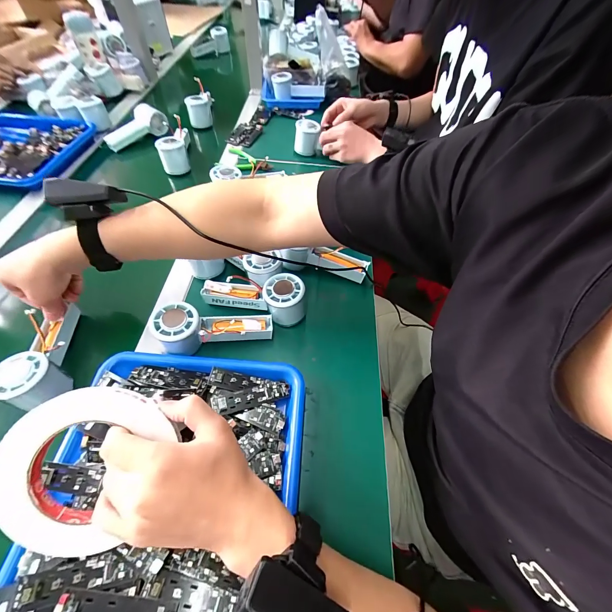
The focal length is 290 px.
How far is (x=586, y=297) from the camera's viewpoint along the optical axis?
0.547 ft

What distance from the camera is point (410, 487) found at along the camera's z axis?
0.46 m

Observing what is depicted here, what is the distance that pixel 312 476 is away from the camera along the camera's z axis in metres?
0.32

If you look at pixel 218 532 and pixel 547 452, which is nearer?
pixel 547 452

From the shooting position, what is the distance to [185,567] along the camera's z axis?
0.822ft

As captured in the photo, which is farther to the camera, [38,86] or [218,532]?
[38,86]

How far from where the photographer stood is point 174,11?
1.12 meters

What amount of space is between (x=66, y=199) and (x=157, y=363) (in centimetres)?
20.3

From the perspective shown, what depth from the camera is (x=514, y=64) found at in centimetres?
44.5

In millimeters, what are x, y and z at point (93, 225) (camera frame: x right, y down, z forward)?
(-224, -84, 306)

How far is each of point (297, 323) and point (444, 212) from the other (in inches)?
9.95

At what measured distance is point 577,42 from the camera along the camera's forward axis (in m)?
0.37

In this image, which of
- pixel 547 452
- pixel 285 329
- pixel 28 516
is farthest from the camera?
pixel 285 329

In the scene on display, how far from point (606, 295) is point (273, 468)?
0.31 metres

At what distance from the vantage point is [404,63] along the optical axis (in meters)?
1.02

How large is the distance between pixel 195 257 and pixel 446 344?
0.944ft

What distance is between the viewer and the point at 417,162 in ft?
0.79

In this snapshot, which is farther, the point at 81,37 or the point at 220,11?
the point at 220,11

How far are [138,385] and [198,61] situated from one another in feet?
3.89

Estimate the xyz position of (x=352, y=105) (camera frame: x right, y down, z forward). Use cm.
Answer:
(10.4, -45.2, 65.4)

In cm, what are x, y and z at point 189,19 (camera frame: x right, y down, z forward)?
(-46.6, -114.7, 116.1)

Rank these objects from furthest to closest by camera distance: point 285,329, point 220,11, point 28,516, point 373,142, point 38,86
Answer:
point 220,11
point 38,86
point 373,142
point 285,329
point 28,516

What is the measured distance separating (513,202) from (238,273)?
36.9 cm
